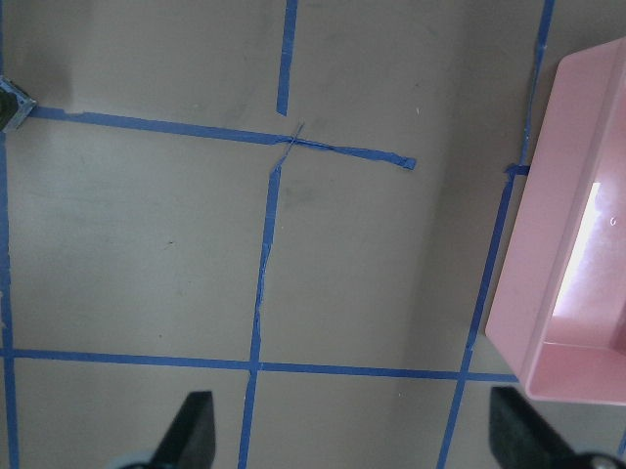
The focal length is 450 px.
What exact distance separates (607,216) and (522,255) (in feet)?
0.40

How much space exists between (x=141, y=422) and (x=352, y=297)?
26.3 cm

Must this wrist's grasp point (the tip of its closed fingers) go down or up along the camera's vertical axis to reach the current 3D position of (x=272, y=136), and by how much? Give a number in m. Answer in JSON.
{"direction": "up", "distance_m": 0.151}

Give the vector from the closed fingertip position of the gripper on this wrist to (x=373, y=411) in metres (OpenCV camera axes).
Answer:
(0.055, 0.142, 0.355)

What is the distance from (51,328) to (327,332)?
0.904 feet

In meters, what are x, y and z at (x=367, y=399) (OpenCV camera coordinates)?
(0.060, 0.183, 0.510)

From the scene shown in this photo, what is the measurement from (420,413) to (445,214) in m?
0.24

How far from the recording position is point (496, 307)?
48.6 centimetres

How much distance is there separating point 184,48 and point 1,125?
0.543 ft

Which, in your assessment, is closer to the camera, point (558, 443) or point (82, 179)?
point (558, 443)

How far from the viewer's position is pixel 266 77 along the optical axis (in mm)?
409

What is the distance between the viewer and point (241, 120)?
416 mm

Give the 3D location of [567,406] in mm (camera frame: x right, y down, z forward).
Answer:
(306, 207, 546)

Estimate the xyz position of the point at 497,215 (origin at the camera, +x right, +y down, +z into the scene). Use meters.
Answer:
(0.189, -0.021, 0.470)

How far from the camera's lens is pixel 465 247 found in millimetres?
475

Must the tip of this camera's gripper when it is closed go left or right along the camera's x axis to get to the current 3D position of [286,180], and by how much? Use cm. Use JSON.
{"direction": "left", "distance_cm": 3.9}

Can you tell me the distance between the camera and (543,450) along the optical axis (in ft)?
0.36

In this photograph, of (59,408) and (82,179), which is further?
(59,408)

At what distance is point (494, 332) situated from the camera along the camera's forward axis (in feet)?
1.57

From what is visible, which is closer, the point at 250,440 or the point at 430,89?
the point at 430,89

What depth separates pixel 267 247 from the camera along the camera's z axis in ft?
1.48

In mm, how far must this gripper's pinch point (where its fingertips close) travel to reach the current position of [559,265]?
300

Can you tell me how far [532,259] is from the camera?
428 mm

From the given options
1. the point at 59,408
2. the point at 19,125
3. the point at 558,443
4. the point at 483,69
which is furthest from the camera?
the point at 59,408

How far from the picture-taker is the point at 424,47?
1.370ft

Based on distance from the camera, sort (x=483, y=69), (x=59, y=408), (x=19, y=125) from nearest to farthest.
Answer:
(x=19, y=125)
(x=483, y=69)
(x=59, y=408)

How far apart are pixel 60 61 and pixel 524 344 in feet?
1.58
